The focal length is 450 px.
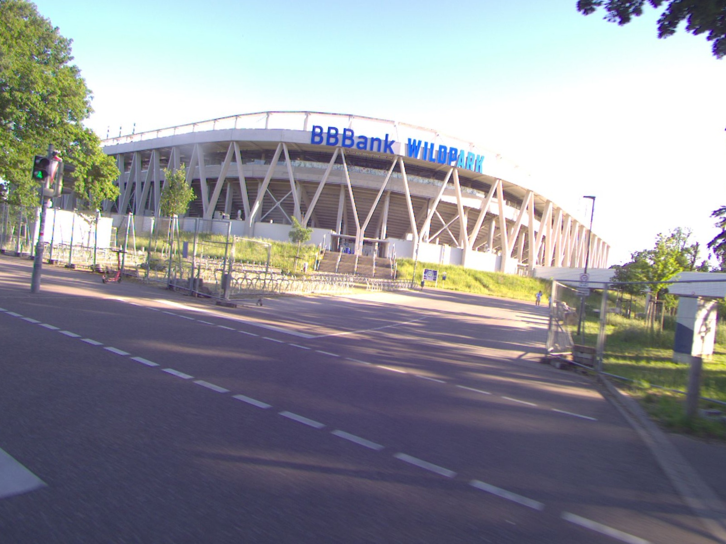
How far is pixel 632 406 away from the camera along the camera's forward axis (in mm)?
6441

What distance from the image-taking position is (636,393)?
7.35 metres

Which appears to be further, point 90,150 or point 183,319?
point 90,150

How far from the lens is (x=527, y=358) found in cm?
1149

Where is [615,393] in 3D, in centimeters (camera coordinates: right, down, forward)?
(452, 210, 772)

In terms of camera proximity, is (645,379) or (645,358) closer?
(645,379)

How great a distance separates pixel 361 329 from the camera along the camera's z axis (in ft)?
43.5

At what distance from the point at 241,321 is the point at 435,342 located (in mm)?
5243

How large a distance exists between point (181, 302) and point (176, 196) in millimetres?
15796

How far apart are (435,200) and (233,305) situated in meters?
66.3

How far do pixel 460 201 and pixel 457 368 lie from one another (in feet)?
240

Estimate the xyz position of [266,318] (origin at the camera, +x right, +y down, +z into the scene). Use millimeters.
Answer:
(-2721, 1276, 12807)

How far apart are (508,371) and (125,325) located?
24.0 ft

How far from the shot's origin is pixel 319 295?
938 inches

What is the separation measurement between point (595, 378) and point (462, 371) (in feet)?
11.6

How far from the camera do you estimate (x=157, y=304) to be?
12558 mm

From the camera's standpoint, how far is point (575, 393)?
7.18 metres

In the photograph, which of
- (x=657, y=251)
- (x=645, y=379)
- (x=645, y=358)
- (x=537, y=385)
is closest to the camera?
(x=537, y=385)

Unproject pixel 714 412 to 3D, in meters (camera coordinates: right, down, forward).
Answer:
(5.06, 1.94, 6.10)

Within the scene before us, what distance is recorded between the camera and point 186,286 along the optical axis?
16.9m

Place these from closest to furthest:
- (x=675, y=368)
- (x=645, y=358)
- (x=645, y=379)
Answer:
(x=645, y=379), (x=675, y=368), (x=645, y=358)

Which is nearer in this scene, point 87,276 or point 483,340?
point 483,340

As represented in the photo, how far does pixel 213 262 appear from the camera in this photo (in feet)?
51.0
